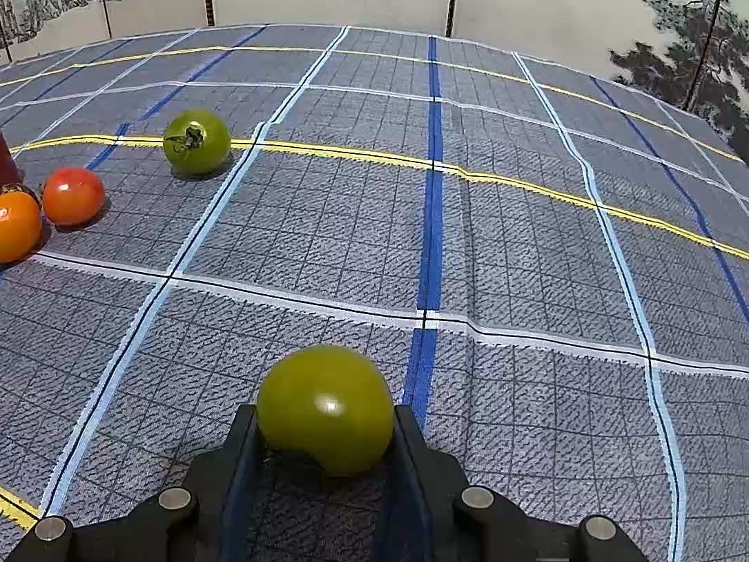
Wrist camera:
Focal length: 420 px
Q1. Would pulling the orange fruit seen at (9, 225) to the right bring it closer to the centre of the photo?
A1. yes

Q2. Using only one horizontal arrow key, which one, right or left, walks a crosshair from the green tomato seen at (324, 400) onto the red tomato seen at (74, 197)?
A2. left

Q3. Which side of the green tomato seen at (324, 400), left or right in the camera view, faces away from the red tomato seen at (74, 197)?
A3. right

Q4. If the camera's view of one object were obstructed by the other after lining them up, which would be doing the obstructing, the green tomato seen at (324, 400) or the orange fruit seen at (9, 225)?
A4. the green tomato

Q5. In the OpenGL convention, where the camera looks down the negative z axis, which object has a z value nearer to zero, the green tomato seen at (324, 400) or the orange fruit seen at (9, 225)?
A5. the green tomato

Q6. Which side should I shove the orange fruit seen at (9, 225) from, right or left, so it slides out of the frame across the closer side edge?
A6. right

